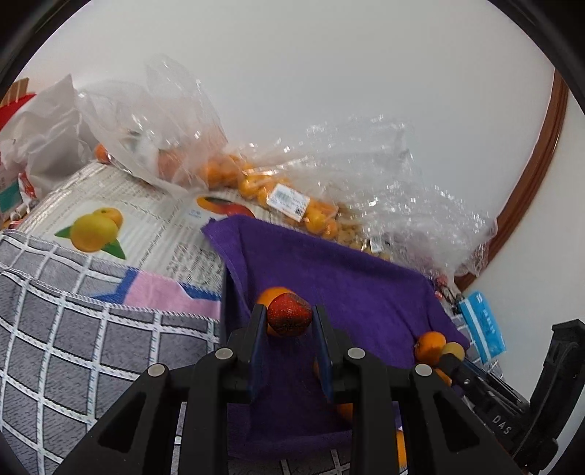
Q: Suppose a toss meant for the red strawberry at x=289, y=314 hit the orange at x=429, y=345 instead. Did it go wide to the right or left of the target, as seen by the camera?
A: Right
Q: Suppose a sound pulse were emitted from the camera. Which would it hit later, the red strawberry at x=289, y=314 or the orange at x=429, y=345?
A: The orange
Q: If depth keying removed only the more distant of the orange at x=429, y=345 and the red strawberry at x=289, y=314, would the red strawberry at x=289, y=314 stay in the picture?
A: Yes
